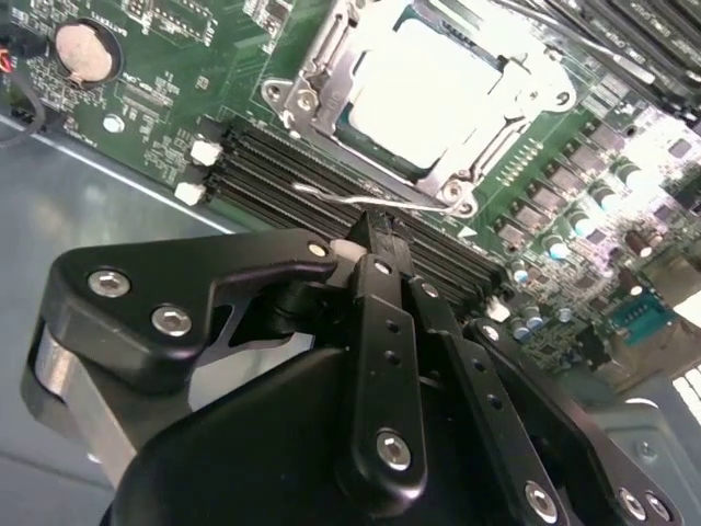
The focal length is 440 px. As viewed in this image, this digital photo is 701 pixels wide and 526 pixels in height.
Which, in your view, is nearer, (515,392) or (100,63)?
(515,392)

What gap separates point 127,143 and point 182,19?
0.058m

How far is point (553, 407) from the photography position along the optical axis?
3.84 inches

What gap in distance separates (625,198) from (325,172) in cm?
12.8

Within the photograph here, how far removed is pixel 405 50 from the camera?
0.148 meters

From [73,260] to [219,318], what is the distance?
30 mm

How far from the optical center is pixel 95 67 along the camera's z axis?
160 mm

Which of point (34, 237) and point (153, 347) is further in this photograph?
point (34, 237)

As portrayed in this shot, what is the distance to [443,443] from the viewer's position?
0.253ft

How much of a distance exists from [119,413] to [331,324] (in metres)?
0.055

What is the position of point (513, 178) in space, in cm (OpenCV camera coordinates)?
(6.9, -3.5, 18.1)

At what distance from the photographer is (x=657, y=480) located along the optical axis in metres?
0.166

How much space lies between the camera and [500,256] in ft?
0.672

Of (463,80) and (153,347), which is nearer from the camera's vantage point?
(153,347)

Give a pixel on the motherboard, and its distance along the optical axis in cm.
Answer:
(153, 109), 17.4 cm

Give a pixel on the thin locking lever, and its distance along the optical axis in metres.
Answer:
[378,202], 0.189 metres

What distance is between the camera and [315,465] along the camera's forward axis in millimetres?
62

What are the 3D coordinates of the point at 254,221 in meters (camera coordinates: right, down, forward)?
(-0.043, -0.018, 0.200)

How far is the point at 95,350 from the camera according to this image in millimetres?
66
